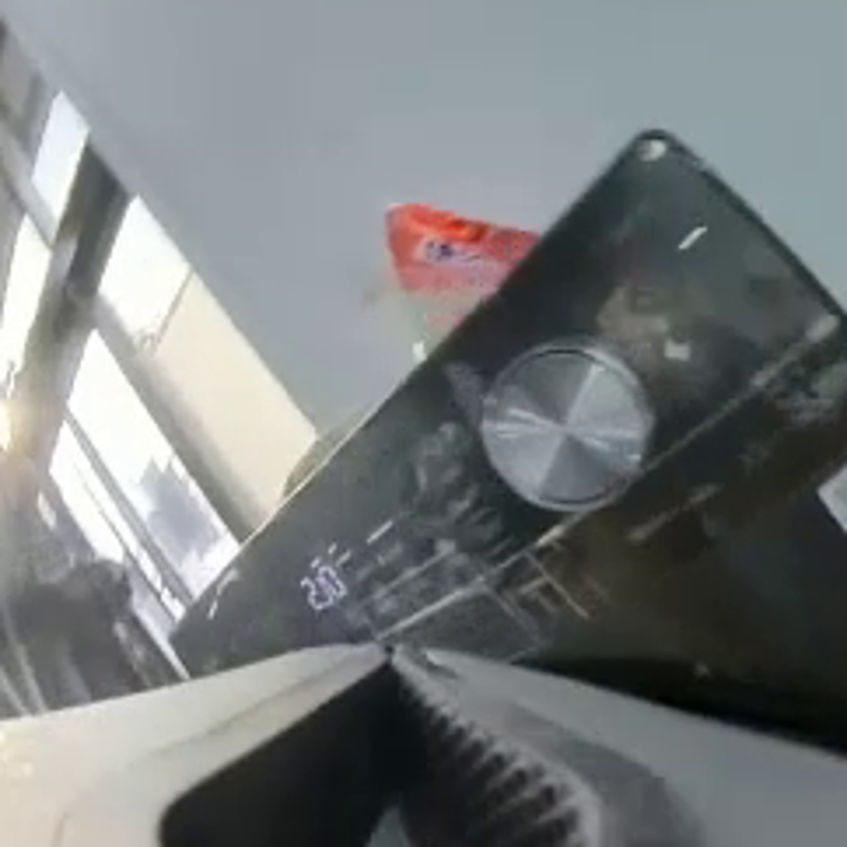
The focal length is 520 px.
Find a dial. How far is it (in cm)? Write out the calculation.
Pixel: (565, 425)
Endpoints: (514, 359), (617, 487)
Size in pixels = √((617 − 514)² + (487 − 359)²) = 164 px
Real size ≈ 6.5 cm
Depth = focal length × real size / size in pixels = 520 × 6.5 / 164 = 20.6 cm
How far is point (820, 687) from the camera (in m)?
0.162
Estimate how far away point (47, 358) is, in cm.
256.7
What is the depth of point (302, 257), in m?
1.199
